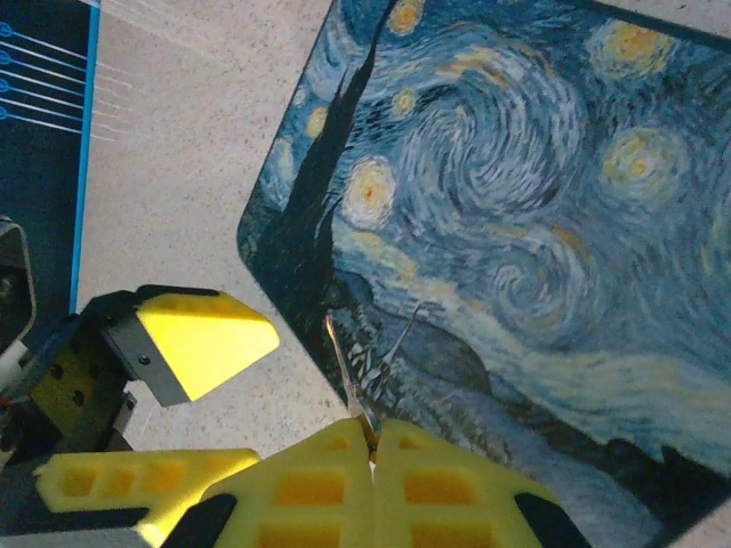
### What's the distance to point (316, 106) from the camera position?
roughly 6.4 in

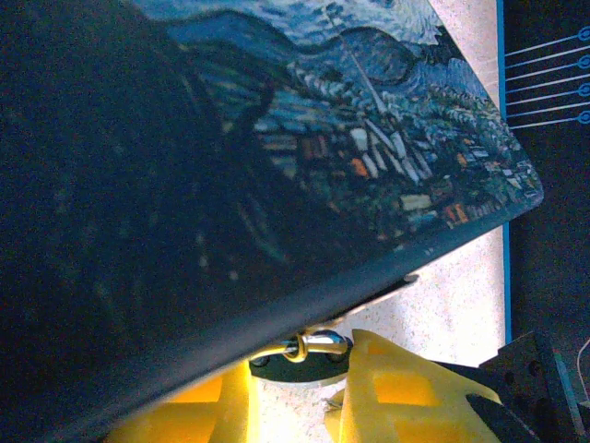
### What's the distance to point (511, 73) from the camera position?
roughly 21.5 in

